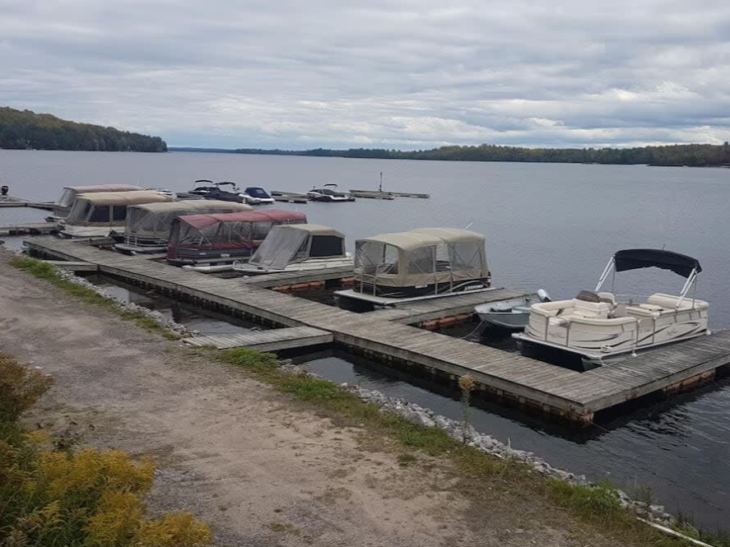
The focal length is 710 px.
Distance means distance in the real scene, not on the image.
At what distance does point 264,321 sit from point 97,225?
19.3 m

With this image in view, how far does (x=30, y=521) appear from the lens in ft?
16.7

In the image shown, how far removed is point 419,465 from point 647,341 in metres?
11.2

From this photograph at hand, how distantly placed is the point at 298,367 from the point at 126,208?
25611 mm

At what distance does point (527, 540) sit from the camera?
763 centimetres

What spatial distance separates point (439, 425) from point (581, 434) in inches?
162

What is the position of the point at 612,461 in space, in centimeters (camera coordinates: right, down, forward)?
(471, 358, 1330)

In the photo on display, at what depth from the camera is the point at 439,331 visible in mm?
22237

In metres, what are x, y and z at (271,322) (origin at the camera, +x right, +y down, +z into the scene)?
(-2.83, 1.47, 21.77)

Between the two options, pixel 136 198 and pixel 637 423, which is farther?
pixel 136 198

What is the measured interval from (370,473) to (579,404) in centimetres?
637

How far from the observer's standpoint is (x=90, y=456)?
5864 mm

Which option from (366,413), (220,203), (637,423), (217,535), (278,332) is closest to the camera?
(217,535)

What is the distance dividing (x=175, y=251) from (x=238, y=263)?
274cm

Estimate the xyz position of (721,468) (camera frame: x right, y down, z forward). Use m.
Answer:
(6.85, 3.75, 13.36)

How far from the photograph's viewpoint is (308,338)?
18.9 meters

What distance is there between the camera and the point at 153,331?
1647 cm

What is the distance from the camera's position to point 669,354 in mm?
18069

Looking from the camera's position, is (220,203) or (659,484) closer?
(659,484)

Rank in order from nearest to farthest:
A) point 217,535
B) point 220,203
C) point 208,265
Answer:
point 217,535 → point 208,265 → point 220,203

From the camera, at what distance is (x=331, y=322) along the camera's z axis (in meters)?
20.5

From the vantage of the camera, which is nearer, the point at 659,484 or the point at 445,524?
the point at 445,524

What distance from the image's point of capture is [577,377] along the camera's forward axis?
15.5 m
